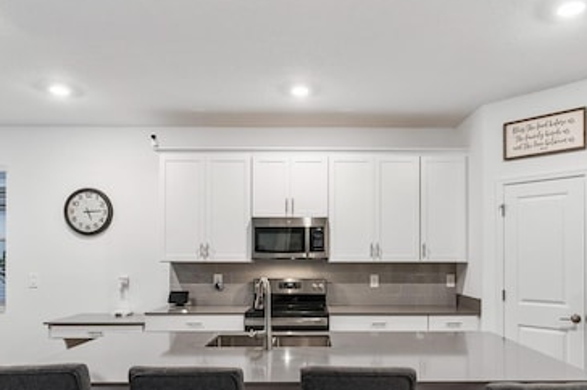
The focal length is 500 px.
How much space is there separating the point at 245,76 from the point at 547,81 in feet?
7.37

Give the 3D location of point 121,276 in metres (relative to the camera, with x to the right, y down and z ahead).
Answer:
(-1.71, 0.84, 5.00)

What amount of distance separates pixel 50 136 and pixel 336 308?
3.33 meters

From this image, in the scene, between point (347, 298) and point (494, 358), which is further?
point (347, 298)

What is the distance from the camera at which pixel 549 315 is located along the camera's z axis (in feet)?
12.0

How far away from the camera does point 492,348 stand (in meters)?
2.38

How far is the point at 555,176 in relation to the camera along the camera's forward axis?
376 cm

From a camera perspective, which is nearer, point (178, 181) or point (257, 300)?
point (257, 300)

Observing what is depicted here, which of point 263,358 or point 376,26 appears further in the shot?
point 376,26

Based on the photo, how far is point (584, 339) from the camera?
135 inches

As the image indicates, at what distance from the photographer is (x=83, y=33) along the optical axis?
3.12 metres

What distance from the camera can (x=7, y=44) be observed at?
3320 mm

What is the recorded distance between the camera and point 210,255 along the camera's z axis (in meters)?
4.64

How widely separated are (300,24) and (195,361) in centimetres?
193

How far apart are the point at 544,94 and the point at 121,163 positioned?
12.9 ft

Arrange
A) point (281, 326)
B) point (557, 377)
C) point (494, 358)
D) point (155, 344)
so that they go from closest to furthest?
point (557, 377) → point (494, 358) → point (155, 344) → point (281, 326)

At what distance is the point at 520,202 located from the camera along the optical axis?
13.0ft

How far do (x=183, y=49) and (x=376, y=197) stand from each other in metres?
2.19

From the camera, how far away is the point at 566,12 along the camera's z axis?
2.72 meters

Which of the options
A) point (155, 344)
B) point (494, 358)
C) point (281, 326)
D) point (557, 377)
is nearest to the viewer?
point (557, 377)

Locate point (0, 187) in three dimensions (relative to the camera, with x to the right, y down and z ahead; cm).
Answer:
(-298, -4, 529)

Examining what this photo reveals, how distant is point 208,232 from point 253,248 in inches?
18.0

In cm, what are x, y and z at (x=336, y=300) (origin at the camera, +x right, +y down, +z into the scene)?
(44, 107, 485)
